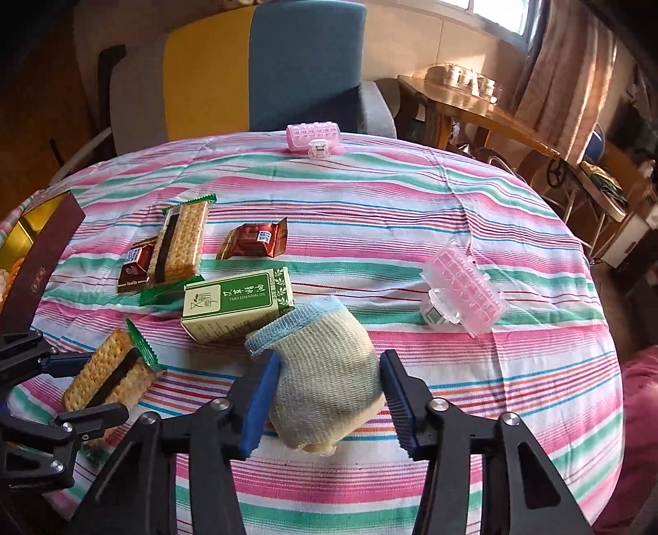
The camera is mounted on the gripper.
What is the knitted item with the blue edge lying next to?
It is lying next to the green and cream box on the tablecloth.
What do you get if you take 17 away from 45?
28
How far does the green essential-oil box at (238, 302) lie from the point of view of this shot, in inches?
5.7 inches
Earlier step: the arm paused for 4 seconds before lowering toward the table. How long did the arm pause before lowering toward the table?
4 seconds
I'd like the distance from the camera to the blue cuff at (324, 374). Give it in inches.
4.4 inches
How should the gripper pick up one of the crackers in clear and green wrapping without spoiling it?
Grip it lightly by its sides, since squeezing hard could crumble it.
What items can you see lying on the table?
Wrapped crackers, small brown-red packets, a green and cream box, pink plastic rollers, a knitted sock-like item and a maroon box
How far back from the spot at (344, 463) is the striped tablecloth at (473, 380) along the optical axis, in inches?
1.1 inches
